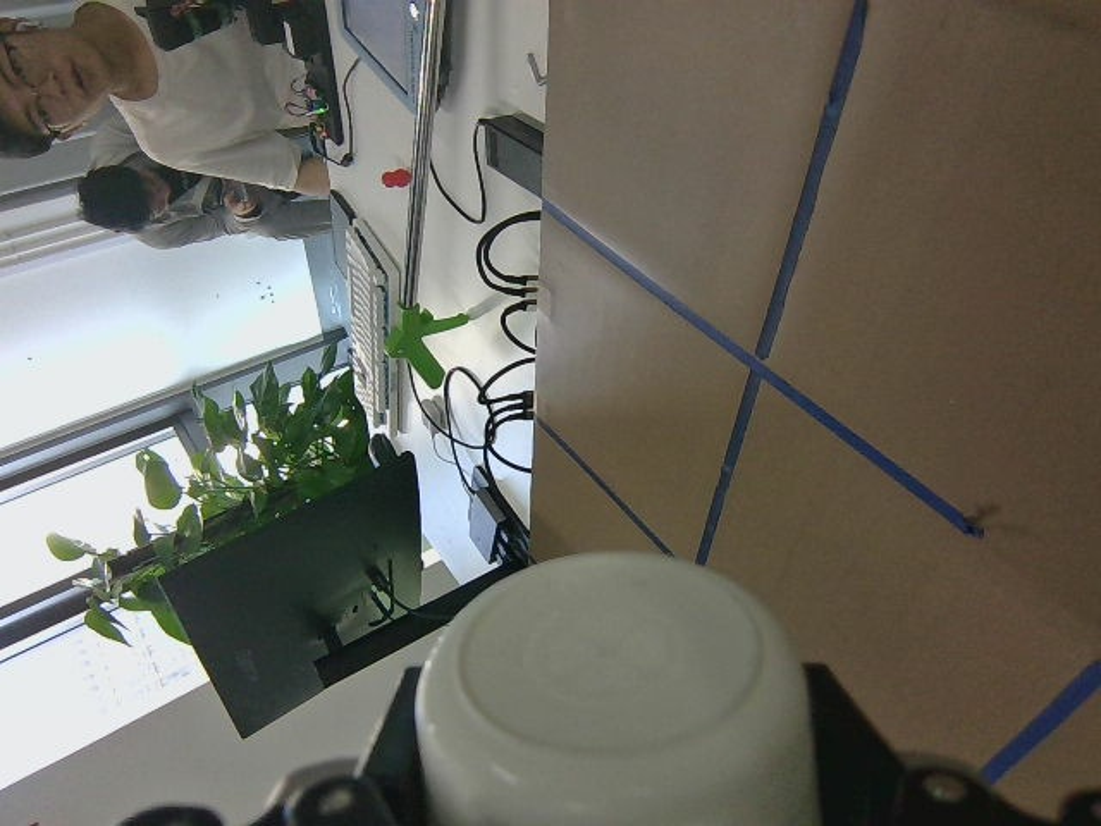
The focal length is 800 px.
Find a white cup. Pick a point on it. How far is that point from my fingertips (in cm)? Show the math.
Where the fingertips would meet: at (612, 701), depth ≈ 16.0 cm
White cup: at (609, 689), depth ≈ 10.9 cm
Forward = object depth - fingertip depth = 10.9 - 16.0 = -5.1 cm
Right of the fingertips ≈ -0.4 cm
Down from the fingertips ≈ -2.0 cm
Straight-line distance = sqrt(forward^2 + right^2 + down^2) = sqrt((-5.1)^2 + (-0.4)^2 + (-2.0)^2) = 5.5 cm
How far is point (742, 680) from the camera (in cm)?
11.0
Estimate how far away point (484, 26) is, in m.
0.742
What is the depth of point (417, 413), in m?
1.335
